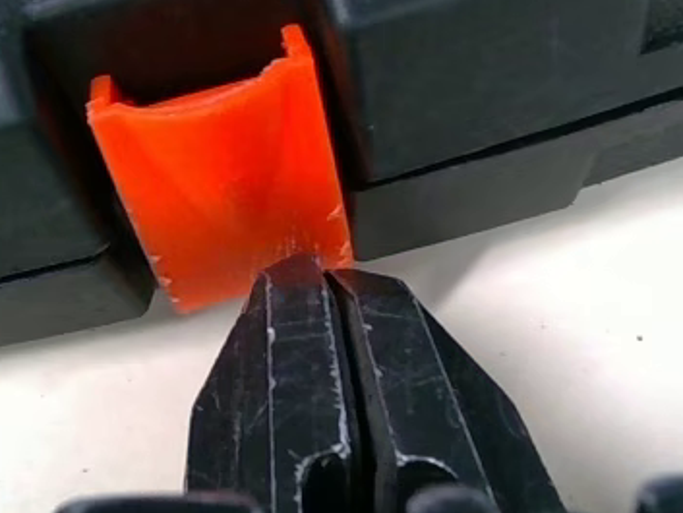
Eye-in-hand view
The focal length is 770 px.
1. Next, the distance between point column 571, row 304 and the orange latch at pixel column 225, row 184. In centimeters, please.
5.6
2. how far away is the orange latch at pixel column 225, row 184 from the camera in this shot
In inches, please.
3.4
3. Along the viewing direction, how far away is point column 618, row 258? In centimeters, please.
11.8
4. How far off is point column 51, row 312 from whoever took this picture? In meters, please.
0.109
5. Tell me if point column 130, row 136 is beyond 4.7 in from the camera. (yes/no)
No
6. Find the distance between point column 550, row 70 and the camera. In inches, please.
3.2
